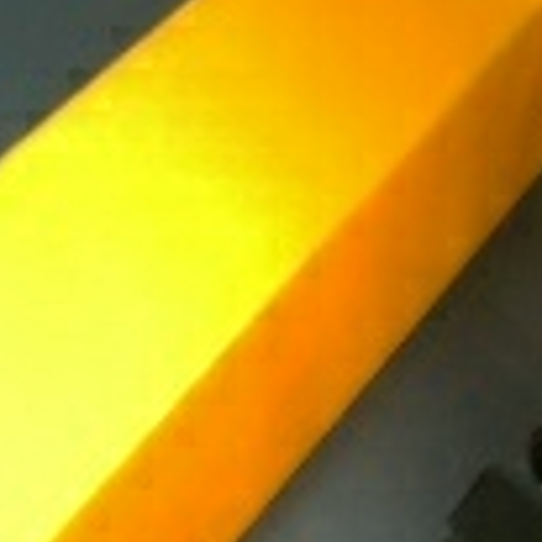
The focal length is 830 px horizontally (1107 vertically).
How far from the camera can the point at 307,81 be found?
109mm

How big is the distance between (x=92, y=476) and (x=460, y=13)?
0.214 feet

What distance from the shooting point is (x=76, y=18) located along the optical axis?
0.174 m

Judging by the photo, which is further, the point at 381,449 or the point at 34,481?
the point at 381,449

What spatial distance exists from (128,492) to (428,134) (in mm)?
48

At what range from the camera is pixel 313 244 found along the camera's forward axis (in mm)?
99

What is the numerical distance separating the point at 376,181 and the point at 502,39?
2.5cm

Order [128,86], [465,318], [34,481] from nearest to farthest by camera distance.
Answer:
[34,481] < [128,86] < [465,318]

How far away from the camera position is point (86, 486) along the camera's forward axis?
91 millimetres

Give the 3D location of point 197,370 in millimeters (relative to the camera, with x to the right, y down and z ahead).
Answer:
(-8, 8, 94)

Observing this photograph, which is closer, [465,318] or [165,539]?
[165,539]

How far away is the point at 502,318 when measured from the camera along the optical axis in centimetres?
13.3

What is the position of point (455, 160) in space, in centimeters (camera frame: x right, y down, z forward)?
(2.6, -1.2, 11.4)

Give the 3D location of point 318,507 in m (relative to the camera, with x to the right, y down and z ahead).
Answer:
(0.007, 0.026, 0.125)

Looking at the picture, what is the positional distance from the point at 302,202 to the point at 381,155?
0.011 meters

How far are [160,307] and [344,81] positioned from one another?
0.108ft

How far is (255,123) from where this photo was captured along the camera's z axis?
0.107 metres

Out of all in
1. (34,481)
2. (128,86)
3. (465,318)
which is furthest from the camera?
(465,318)

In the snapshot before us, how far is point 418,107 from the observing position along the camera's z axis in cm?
10.6

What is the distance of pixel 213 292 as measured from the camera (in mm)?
98

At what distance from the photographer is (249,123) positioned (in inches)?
4.22

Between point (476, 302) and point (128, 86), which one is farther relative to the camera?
point (476, 302)
